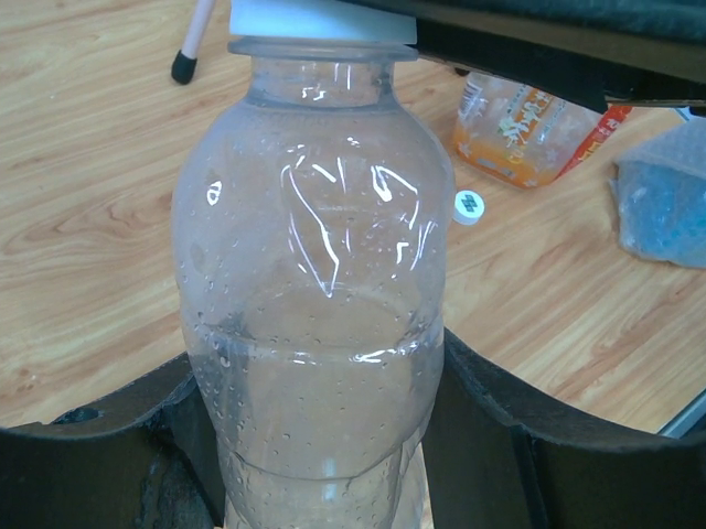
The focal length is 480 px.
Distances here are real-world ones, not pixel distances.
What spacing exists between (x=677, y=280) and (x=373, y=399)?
473mm

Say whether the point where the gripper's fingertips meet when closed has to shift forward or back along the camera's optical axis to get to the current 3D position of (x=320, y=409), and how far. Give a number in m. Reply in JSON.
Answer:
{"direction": "back", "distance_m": 0.060}

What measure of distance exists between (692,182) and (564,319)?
0.16 metres

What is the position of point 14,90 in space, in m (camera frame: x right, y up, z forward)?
(-0.291, 0.150, 0.397)

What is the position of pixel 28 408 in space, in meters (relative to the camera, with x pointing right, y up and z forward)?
(-0.213, -0.095, 0.302)

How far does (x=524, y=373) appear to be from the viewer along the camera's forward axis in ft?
1.26

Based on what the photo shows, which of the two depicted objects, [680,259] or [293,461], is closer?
[293,461]

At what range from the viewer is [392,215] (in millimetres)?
81

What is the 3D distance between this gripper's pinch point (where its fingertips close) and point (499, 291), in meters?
0.29

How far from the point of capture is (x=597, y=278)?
43.7cm

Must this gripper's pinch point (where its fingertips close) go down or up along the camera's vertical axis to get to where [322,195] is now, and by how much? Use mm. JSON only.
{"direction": "up", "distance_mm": 30}

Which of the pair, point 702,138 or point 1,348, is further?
point 702,138

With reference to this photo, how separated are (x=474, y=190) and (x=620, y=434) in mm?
404

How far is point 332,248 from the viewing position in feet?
0.26

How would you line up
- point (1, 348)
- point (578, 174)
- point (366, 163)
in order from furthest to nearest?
point (578, 174), point (1, 348), point (366, 163)

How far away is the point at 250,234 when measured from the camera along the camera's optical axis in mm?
81

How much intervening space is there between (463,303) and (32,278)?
13.05 inches

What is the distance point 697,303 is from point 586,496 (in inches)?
19.38

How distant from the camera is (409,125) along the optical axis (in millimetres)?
87

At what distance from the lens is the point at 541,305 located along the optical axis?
0.41 m

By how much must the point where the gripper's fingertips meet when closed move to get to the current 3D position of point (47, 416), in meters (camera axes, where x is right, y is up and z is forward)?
(-0.194, -0.081, 0.153)

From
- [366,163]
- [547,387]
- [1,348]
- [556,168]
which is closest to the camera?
[366,163]

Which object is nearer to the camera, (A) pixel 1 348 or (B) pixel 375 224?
(B) pixel 375 224

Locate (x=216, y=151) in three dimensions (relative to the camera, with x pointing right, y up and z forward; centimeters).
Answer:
(-2.4, 2.0, 8.4)

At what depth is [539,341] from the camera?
0.40 metres

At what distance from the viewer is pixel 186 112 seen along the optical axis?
16.63 inches

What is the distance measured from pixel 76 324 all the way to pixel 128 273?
0.05m
